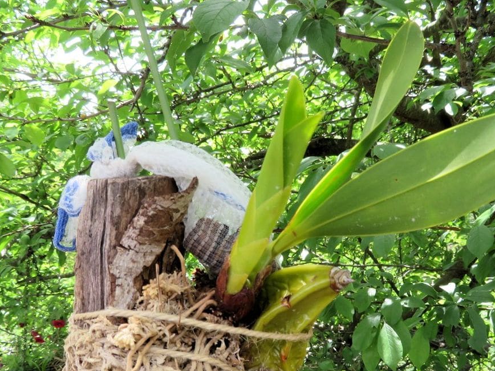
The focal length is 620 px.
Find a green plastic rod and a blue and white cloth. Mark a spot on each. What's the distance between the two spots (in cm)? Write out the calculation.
Green plastic rod: pixel (116, 129), depth ≈ 42.1 cm
Blue and white cloth: pixel (178, 166), depth ≈ 37.5 cm
Gap in the image plane ≈ 6.0 cm
Depth gap = 42.1 - 37.5 = 4.6 cm
Distance = sqrt(gap in the image plane^2 + depth gap^2) = sqrt(6.0^2 + 4.6^2) = 7.6 cm
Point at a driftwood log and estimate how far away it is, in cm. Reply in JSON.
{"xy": [122, 271], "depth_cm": 37.0}
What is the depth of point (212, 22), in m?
0.428
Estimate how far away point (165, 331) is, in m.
0.353
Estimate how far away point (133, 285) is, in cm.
36.9
